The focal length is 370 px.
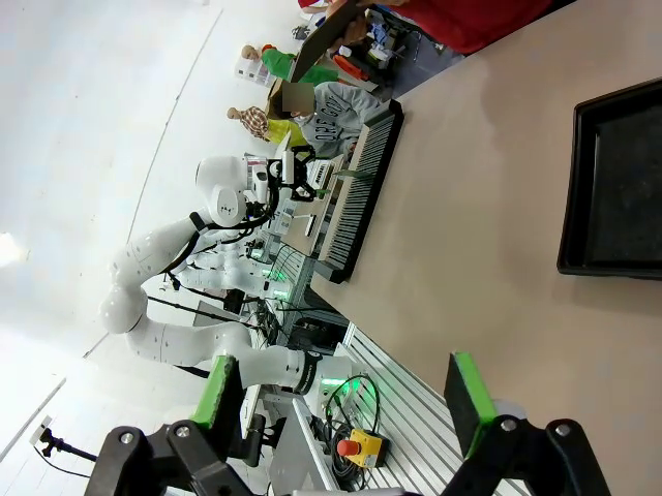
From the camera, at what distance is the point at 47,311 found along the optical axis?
4343 mm

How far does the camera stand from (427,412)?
0.685m

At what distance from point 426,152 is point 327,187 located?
1.406 metres

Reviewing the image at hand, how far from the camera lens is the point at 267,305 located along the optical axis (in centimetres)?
233.2

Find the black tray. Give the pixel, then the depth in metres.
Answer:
(621, 186), 0.270 metres

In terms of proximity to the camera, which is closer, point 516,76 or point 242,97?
point 516,76

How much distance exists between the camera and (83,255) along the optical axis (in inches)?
176.04

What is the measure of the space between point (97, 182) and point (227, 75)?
235.0 cm

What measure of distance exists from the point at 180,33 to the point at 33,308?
178.91 inches

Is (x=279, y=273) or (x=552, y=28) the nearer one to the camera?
(x=552, y=28)

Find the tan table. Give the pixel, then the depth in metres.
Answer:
[465,259], 0.501 metres

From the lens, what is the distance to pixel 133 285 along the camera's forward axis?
36.13 inches

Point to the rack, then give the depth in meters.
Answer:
[357, 197], 0.962 meters

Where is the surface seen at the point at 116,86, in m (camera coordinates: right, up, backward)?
(-2.999, 2.366, -4.184)

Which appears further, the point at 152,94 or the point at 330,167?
the point at 152,94

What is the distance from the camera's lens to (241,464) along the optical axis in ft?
10.200

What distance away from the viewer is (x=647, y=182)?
24.0cm

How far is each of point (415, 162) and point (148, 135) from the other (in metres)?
4.885

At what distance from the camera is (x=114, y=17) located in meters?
3.942

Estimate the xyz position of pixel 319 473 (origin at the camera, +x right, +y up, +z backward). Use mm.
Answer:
(-36, -594, -897)
